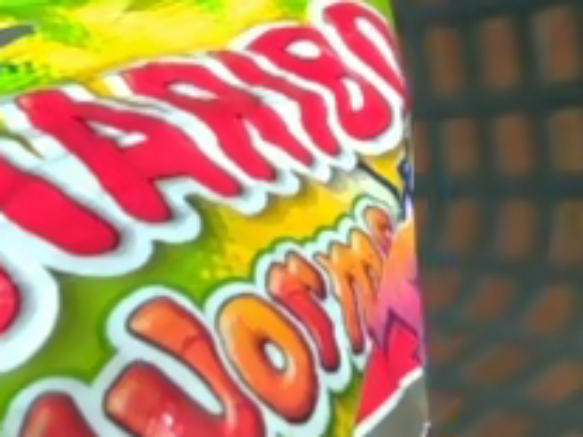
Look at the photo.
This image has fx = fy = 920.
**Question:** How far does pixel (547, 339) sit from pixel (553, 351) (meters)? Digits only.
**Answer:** 0.008

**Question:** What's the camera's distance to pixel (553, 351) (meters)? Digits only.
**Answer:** 0.308

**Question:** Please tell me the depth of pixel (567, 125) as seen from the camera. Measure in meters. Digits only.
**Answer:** 0.330

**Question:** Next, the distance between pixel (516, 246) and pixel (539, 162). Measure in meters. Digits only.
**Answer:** 0.035

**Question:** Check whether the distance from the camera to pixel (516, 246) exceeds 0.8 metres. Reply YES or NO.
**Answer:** NO

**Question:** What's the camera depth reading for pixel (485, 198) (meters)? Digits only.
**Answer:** 0.361

